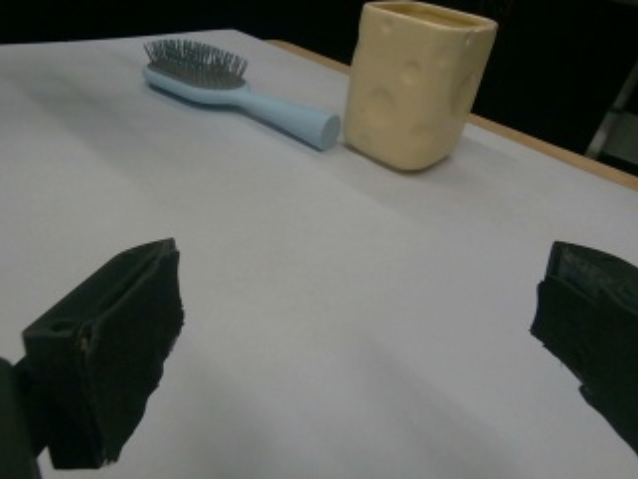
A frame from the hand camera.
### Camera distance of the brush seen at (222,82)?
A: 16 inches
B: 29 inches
A: 16 inches

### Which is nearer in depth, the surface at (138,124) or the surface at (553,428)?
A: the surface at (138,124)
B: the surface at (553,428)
B: the surface at (553,428)

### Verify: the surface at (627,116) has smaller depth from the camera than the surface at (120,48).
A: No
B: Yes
A: No

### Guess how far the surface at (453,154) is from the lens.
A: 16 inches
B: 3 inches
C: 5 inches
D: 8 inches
A: 16 inches

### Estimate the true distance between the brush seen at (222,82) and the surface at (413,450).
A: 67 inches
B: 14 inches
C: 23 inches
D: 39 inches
B: 14 inches

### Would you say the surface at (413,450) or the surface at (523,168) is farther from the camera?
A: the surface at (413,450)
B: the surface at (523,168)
B: the surface at (523,168)

